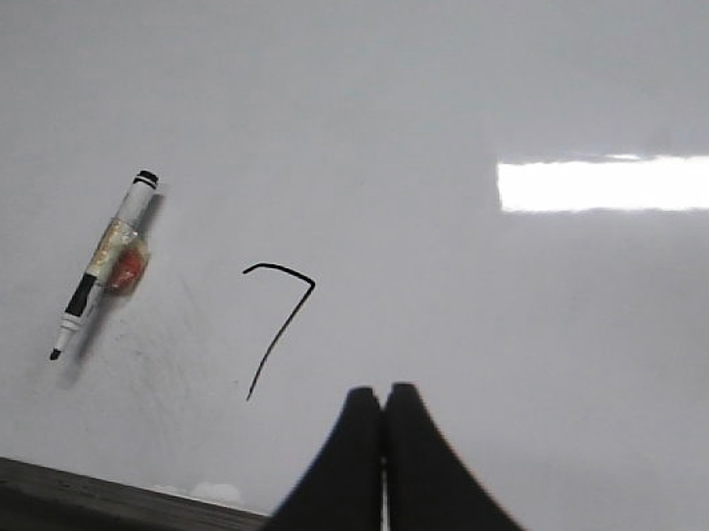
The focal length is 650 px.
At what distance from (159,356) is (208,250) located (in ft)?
0.249

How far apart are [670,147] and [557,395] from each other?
0.152m

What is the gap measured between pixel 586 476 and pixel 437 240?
151 millimetres

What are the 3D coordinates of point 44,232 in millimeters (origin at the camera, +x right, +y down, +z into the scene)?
(-229, -24, 497)

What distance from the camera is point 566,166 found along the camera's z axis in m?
0.374

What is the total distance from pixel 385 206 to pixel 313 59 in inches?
5.49

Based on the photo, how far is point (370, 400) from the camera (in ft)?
0.347

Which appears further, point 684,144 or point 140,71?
point 140,71

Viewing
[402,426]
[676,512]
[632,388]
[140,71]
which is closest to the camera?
[402,426]

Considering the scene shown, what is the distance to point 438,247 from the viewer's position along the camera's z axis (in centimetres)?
38.4

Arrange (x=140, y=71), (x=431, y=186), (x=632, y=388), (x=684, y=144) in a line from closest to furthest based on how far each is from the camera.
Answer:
(x=632, y=388) < (x=684, y=144) < (x=431, y=186) < (x=140, y=71)

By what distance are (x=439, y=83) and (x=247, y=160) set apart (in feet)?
0.468

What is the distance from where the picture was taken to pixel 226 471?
38.1 cm

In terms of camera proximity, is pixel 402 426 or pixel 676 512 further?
pixel 676 512

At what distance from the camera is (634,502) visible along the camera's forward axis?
29.9 centimetres

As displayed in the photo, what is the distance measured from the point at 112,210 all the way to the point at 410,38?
0.246m

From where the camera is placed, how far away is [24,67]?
1.917 feet

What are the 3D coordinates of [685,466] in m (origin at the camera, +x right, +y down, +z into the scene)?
(0.152, 0.092, 0.297)

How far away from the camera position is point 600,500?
305mm

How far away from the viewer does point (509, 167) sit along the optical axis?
1.269ft

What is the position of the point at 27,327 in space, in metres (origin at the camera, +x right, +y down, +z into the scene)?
(-0.228, 0.043, 0.470)

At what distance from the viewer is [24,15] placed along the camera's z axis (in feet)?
2.016
